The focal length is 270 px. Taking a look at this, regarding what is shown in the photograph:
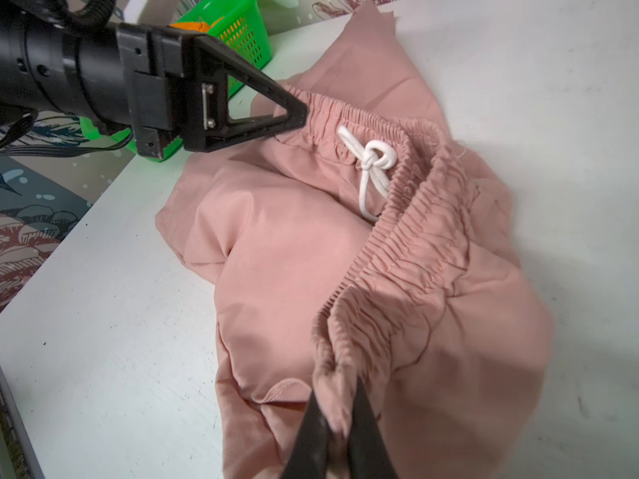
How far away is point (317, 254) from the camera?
0.18 m

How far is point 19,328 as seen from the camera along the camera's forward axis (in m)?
0.43

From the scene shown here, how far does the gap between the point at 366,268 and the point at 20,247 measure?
711 millimetres

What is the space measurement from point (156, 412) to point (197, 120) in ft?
0.76

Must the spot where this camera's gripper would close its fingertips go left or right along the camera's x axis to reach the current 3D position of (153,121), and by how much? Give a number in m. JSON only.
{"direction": "left", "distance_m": 0.103}

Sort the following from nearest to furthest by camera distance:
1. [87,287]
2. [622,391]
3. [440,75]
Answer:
[622,391]
[440,75]
[87,287]

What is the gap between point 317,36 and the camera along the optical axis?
0.49 meters

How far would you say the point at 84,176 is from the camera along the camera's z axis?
596 millimetres

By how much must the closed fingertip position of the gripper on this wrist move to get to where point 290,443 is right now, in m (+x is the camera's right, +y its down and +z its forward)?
(-0.022, 0.063, 0.066)

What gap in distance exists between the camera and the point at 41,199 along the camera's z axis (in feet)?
1.82

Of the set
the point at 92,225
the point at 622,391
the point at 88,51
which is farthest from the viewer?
the point at 92,225

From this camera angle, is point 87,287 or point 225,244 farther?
point 87,287

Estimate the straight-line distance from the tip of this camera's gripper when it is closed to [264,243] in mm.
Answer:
132

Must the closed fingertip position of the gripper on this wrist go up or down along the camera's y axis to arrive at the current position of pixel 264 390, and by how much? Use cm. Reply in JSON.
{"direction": "down", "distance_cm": 4.7}

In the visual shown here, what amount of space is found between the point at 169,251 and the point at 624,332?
1.384ft

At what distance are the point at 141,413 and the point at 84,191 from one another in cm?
53.7

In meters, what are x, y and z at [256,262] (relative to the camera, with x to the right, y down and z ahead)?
(-0.048, 0.016, 0.215)

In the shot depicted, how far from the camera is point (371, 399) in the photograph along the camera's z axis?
4.43 inches

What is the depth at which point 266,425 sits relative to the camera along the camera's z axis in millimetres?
173

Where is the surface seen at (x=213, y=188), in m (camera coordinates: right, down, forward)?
(-0.095, -0.044, 0.252)

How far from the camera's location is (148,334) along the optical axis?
0.30 meters

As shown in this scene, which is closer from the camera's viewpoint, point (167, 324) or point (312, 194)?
point (312, 194)

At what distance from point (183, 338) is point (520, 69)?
0.41 m

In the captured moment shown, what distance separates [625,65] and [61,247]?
2.595ft

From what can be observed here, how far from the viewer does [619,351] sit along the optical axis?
0.13 meters

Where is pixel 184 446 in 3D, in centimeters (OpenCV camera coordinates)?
(-10.3, 15.1, 22.0)

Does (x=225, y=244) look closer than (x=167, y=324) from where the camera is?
Yes
